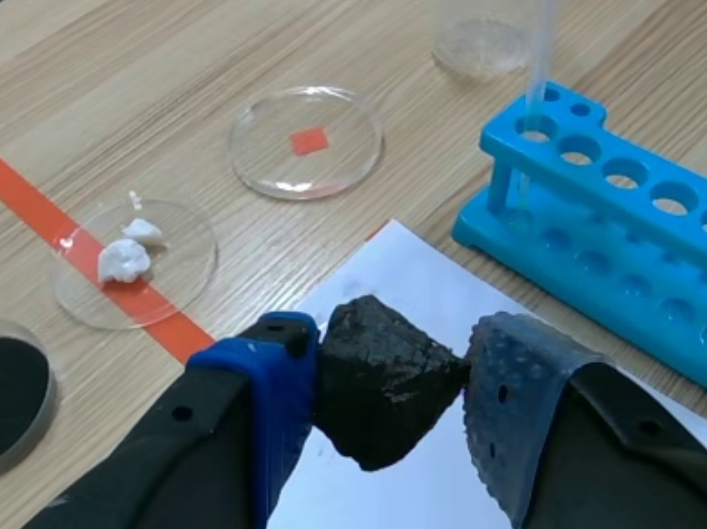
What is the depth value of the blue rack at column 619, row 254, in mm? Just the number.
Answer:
346
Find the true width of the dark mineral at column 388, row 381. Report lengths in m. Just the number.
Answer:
0.026
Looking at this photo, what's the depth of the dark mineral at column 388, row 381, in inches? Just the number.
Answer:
5.3
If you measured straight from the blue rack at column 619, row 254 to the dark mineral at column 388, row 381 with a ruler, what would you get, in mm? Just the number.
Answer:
255
